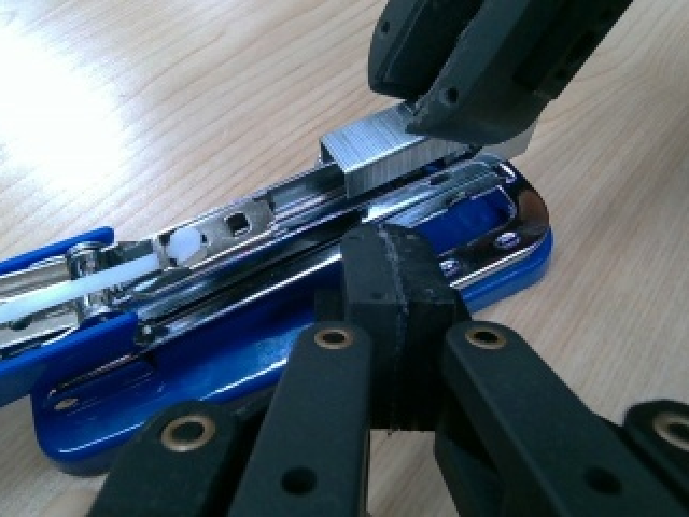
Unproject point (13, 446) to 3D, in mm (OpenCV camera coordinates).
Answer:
(-74, 42, 102)

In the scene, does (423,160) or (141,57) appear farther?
(141,57)

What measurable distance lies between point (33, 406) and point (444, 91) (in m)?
0.103

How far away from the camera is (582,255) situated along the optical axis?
0.129 meters

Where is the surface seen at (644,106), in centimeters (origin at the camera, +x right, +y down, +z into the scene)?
(10.4, -5.3, 16.3)

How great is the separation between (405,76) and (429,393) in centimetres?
6.4

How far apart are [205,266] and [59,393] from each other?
0.040m

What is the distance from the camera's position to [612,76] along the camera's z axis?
0.566 feet

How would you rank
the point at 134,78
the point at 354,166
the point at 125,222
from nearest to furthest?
the point at 354,166, the point at 125,222, the point at 134,78

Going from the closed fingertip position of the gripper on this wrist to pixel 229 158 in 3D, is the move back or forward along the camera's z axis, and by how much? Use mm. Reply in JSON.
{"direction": "forward", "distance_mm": 40}

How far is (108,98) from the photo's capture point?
6.75 inches

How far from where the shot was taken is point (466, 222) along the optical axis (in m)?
0.117

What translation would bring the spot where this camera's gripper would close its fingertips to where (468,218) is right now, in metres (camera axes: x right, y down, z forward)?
(0.024, -0.016, 0.005)

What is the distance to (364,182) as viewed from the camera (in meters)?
0.098

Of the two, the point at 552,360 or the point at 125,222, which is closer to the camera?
the point at 552,360

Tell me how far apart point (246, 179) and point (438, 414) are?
0.102 m

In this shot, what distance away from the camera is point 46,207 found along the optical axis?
0.462 feet

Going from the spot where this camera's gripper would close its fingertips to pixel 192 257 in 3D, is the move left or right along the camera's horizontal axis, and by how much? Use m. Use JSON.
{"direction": "left", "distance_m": 0.038}

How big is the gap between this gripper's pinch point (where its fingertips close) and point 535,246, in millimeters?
39

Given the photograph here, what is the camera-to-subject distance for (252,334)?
0.342 ft

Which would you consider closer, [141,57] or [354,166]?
[354,166]

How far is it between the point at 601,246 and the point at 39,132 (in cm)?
18.6

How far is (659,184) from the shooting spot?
14.3 cm

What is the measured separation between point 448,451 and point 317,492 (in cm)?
3.1

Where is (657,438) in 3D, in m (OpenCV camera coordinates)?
(0.032, 0.019, 0.049)

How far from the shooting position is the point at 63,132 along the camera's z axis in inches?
6.33

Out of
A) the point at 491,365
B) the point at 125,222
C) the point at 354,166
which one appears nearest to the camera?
the point at 491,365
